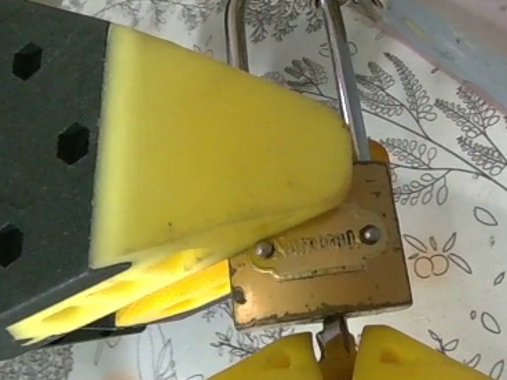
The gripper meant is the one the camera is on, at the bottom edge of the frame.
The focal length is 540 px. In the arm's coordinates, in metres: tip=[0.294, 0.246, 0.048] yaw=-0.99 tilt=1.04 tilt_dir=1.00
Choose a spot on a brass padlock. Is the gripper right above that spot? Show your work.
Brass padlock: pixel (335, 265)
Where the gripper would land: (429, 376)
Offset right in the image ≈ 0.007 m (measured parallel to the ground, though from here the point appears left of the landing spot)
Offset up in the image ≈ 0.014 m
Image right, in the arm's axes = (cos(yaw), sin(yaw)) = (cos(-0.99), sin(-0.99)) = (0.549, -0.836)
Image up, in the arm's axes = (-sin(yaw), cos(yaw)) = (0.836, 0.549)
Move = offset right × image right + offset up × image up = 0.007 × (0.549, -0.836) + 0.014 × (0.836, 0.549) = (0.016, 0.002) m
Target = tip + move = (0.294, 0.246) + (0.016, 0.002) = (0.310, 0.248) m
Distance to move = √(0.016² + 0.002²) = 0.016 m
Lined up (within 0.02 m)? 0.016 < 0.02, so yes
